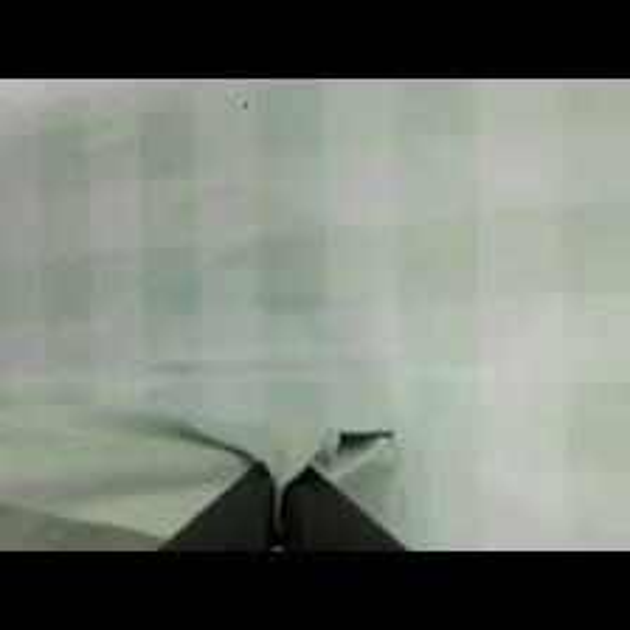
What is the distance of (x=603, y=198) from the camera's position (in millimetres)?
305

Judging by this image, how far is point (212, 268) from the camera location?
38.6 centimetres

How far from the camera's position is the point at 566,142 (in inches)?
12.23

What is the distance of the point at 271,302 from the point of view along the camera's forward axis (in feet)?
1.220

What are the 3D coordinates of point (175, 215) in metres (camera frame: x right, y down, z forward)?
(-0.060, -0.083, 0.395)

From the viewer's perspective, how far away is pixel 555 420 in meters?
0.315

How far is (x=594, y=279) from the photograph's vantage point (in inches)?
12.11

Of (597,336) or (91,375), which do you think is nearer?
(597,336)

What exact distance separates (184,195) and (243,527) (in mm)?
288

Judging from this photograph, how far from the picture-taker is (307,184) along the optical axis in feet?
1.187

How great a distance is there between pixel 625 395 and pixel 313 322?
0.520 ft

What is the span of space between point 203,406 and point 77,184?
0.555ft

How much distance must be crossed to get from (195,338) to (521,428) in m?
0.190

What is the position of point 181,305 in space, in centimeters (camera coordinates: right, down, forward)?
(-5.6, -2.8, 39.5)

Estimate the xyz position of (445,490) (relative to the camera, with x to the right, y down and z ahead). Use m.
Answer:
(0.089, 0.073, 0.335)

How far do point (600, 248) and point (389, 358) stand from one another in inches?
4.47

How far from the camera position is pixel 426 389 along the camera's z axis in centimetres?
33.9

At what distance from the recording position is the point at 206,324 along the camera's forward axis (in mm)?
388

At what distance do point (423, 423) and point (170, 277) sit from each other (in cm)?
17.5
